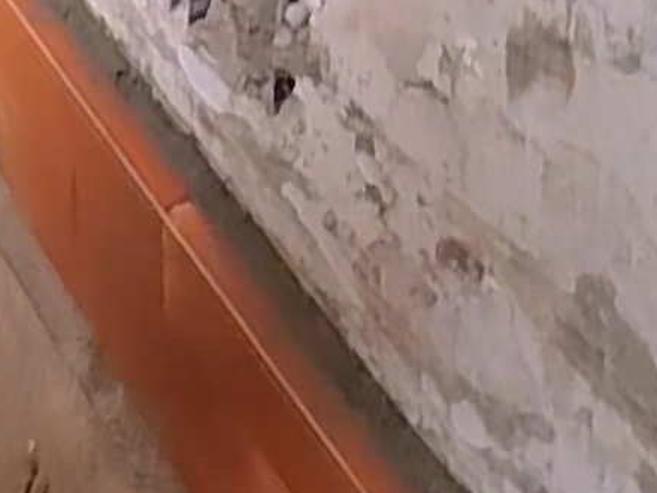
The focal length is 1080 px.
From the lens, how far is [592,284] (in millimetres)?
277

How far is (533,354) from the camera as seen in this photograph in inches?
12.19

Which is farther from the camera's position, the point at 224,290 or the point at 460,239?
the point at 224,290

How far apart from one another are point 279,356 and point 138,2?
174 millimetres

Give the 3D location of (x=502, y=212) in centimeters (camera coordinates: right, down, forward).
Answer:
(4.7, -0.9, 29.8)

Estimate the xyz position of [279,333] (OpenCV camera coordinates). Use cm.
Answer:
(-1.9, 3.4, 42.4)

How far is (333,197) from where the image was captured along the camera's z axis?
37.9cm

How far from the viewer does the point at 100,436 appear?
59.2cm

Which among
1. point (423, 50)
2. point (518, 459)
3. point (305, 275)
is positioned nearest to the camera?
point (423, 50)

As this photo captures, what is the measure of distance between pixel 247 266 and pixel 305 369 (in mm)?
55

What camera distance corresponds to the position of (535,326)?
30.4 cm

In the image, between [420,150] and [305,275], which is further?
[305,275]

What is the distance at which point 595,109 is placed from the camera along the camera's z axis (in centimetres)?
25.3

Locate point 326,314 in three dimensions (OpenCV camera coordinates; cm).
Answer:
(-0.1, 2.6, 41.8)

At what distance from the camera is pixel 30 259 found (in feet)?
2.171

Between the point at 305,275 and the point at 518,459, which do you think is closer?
the point at 518,459

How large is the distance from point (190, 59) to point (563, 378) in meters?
0.230

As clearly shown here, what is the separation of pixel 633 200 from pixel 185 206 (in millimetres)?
248

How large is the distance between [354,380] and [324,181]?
3.10 inches

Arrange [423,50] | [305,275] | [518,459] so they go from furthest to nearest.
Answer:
1. [305,275]
2. [518,459]
3. [423,50]

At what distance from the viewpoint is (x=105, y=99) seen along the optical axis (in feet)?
1.673

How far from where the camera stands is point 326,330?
421 mm

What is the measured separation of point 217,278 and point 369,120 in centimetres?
12.9
